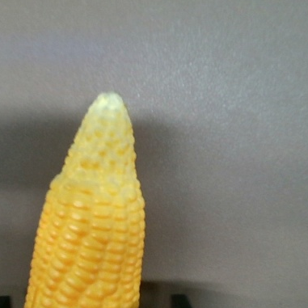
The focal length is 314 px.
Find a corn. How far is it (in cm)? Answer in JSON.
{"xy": [95, 228], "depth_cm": 10.5}
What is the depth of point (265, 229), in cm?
14.1
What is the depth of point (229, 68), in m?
0.127
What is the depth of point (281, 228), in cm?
14.0
